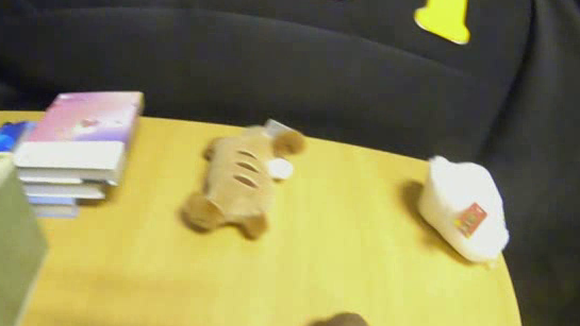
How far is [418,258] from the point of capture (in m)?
0.496

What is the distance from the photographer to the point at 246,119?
75.4 cm

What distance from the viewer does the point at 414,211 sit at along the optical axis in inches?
22.97

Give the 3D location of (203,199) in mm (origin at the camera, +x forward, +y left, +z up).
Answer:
(434, 110, -53)

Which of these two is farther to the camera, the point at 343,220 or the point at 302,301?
the point at 343,220

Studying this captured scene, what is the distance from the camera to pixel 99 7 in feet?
1.802

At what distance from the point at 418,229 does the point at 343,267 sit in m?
0.178

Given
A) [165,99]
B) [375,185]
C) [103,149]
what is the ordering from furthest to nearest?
[165,99]
[375,185]
[103,149]

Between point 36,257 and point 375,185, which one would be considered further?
point 375,185

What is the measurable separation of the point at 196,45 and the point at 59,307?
1.893 ft

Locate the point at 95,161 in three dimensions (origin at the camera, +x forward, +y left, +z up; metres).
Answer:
(0.387, 0.239, 0.007)

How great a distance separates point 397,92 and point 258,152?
0.414 meters

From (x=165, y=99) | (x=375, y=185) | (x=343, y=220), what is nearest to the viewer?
(x=343, y=220)

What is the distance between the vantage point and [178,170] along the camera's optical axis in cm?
54.8

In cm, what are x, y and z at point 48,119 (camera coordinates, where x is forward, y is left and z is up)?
(45.7, 37.1, 9.6)

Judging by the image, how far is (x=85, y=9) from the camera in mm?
544

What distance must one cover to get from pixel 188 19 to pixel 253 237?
1.544 feet

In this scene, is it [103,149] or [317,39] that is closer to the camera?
[103,149]

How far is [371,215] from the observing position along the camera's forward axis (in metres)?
0.551

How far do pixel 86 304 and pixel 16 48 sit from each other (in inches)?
25.67

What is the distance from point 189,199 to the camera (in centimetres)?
43.8

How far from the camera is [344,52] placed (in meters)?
0.690

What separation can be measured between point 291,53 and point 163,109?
306 millimetres
